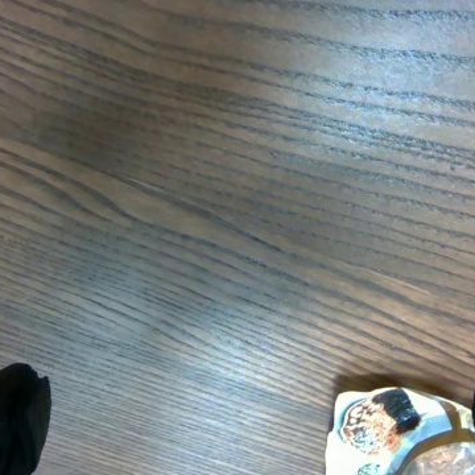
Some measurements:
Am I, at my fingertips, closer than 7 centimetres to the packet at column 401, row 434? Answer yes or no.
No.

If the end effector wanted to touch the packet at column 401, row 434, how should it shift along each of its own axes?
Right by 7.3 centimetres, then down by 9.7 centimetres, then forward by 6.8 centimetres.

